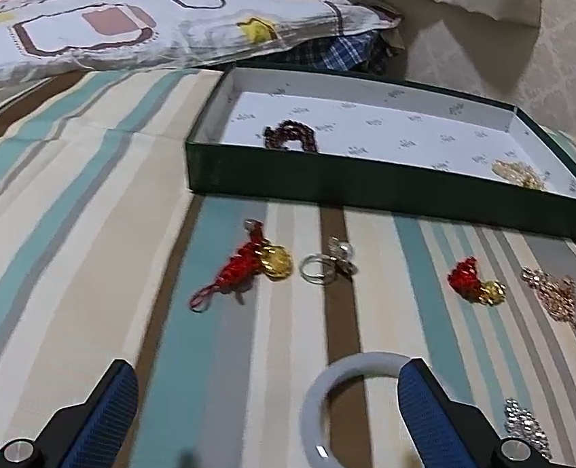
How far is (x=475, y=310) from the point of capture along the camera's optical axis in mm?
210

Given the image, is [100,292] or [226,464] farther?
[100,292]

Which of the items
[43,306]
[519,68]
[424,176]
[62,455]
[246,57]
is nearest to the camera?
[62,455]

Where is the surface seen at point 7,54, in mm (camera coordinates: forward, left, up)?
(502, 431, 289)

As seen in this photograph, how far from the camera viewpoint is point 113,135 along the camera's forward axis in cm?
32.2

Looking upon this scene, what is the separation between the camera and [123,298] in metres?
0.19

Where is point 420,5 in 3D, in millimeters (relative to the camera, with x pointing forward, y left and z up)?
(953, -354, 609)

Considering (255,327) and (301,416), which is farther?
(255,327)

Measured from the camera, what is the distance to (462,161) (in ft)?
1.17

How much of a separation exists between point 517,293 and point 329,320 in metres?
0.12

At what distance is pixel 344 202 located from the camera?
271 millimetres

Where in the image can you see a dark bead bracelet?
(290, 137)

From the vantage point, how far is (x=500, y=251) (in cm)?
25.5

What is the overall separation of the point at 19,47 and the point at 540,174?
0.74 metres

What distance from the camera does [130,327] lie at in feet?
0.58

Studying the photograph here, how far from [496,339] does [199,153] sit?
0.661ft

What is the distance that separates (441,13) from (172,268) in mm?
1031

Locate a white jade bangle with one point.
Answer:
(331,446)

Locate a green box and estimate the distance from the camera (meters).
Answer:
[378,195], 0.267 meters

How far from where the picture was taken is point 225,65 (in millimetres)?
752
